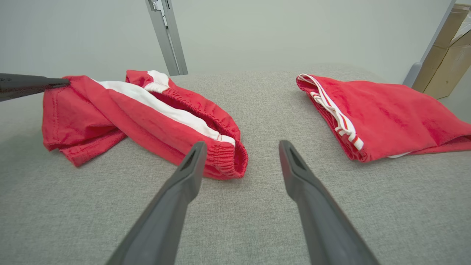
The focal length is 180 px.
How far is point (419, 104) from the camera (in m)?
0.24
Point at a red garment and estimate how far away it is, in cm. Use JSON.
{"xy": [142, 109], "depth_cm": 19.7}
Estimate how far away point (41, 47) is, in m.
0.62
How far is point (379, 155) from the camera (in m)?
0.19
